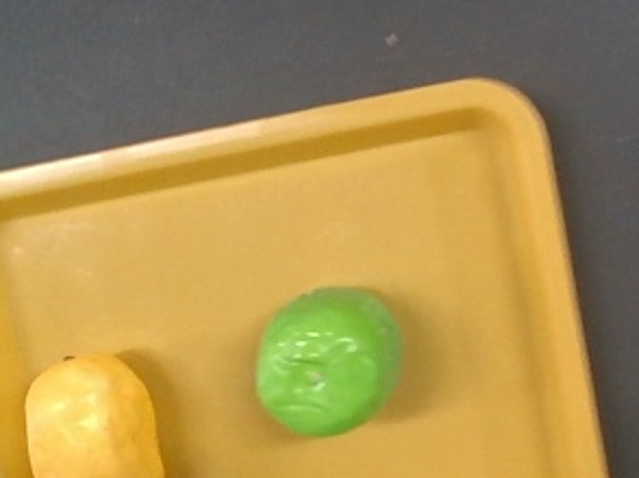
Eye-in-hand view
Does this frame include the tray? Yes
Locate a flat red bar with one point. Can't see any flat red bar
